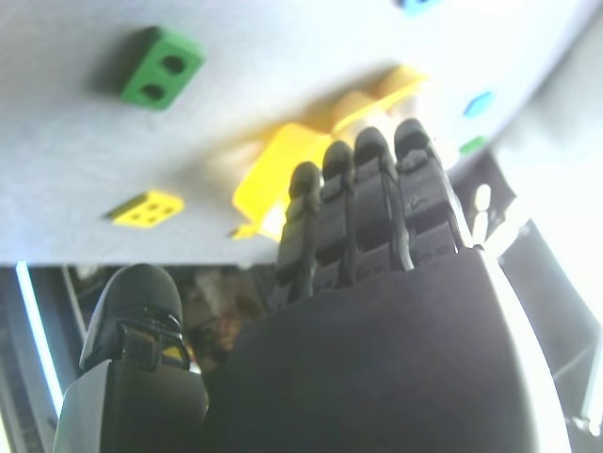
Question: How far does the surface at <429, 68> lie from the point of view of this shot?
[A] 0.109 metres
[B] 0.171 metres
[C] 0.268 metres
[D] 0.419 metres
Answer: [C] 0.268 metres

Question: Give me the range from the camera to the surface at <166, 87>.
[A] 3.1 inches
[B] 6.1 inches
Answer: [B] 6.1 inches

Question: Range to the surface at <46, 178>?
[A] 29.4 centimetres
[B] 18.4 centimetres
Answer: [B] 18.4 centimetres

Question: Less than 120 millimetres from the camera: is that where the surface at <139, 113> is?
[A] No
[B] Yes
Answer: [A] No

